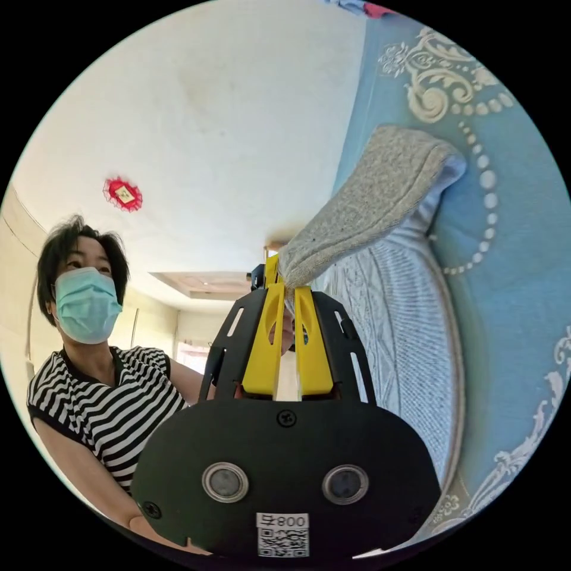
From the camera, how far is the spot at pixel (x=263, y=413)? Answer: around 4.5cm
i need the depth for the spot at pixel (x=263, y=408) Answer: around 4.7cm
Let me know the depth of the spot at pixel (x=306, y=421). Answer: around 4.3cm
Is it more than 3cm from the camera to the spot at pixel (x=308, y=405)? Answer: yes
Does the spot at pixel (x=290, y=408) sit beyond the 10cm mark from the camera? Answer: no
